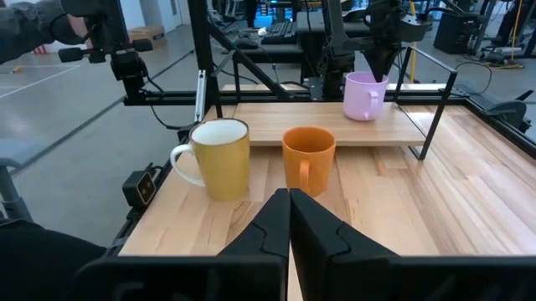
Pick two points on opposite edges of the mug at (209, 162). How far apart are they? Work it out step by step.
Physical size ≈ 12.8 cm
Edges: (209, 120), (209, 195)
Apparent size = 195 − 120 = 75 px
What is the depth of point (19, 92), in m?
3.382
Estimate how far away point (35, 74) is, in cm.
399.4
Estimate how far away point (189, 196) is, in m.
0.483
